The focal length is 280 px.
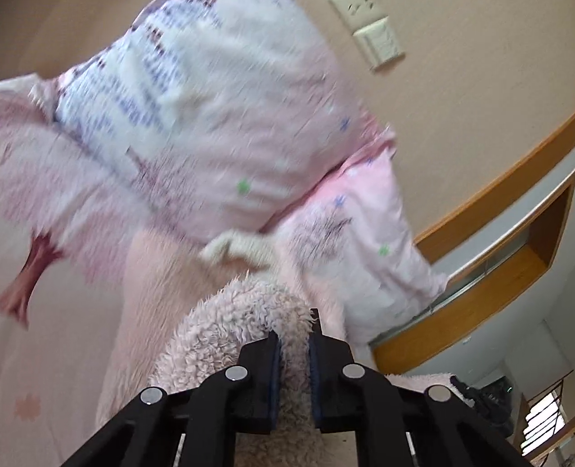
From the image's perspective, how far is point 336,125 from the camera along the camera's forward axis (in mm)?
426

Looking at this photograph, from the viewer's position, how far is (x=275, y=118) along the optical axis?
374 millimetres

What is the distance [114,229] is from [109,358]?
155mm

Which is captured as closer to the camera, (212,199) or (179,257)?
(179,257)

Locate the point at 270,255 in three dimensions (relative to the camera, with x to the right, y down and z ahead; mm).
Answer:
(-25, 32, 409)

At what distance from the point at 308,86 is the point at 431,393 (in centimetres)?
40.5

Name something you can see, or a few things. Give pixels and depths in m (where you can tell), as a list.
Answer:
- bed (6, 234)
- pink fleece garment (248, 316)
- pillows (225, 104): 0.336 m

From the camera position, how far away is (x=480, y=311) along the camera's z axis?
5.108 ft

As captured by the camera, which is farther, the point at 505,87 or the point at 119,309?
the point at 505,87

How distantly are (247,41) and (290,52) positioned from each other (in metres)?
0.065

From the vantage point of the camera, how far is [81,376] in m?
0.148

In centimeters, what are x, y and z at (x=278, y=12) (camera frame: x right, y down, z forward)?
(-1.5, -31.7, 30.2)

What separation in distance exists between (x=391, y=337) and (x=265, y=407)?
2.006 metres

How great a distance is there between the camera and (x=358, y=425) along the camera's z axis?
0.063 meters

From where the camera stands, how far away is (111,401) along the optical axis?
0.156 m

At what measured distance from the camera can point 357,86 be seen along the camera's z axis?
0.463 metres

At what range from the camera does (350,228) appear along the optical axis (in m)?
0.516

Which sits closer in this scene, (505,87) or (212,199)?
(212,199)
